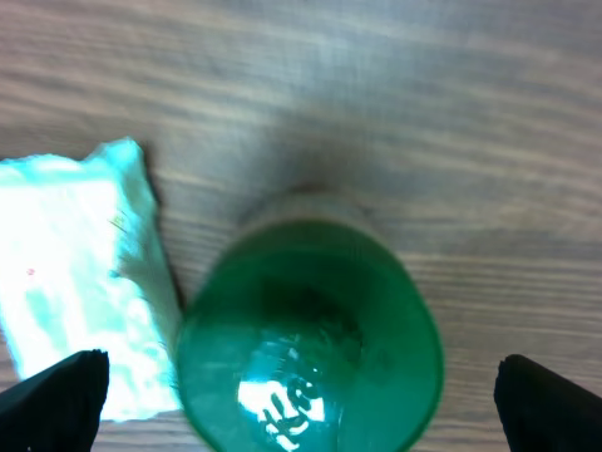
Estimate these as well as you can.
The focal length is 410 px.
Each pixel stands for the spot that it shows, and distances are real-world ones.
Straight-line distance, the spot at pixel (x=464, y=98) to the spot at pixel (x=84, y=355): 16 cm.
The Euclidean distance from the spot at pixel (x=124, y=215) to the spot at pixel (x=327, y=83) measures 9 cm.
Looking through the camera, the spot at pixel (x=327, y=83) is about 16 cm away.
In camera coordinates, the spot at pixel (x=345, y=293) has a depth of 9 cm.
Of the spot at pixel (x=84, y=355) and the spot at pixel (x=124, y=215), the shallower in depth is the spot at pixel (x=84, y=355).
